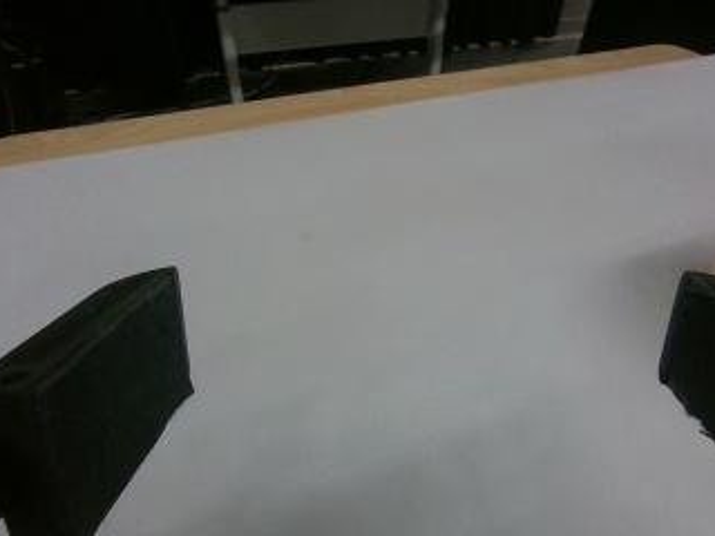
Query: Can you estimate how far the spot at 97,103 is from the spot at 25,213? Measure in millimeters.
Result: 1670
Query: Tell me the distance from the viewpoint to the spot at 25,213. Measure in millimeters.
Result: 303
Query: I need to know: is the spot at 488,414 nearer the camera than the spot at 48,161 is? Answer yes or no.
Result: yes
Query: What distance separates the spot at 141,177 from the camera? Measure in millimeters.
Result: 335
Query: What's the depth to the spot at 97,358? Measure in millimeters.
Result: 66
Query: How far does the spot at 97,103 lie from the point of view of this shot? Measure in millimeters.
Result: 1719
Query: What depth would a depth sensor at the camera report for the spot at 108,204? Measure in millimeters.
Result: 311
